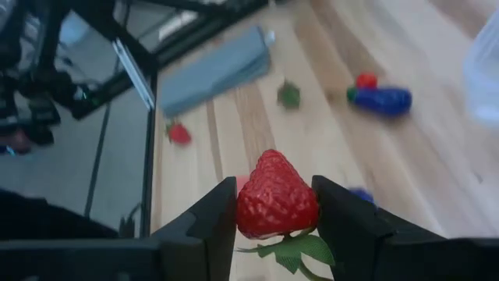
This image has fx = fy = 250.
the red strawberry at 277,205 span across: 28 mm
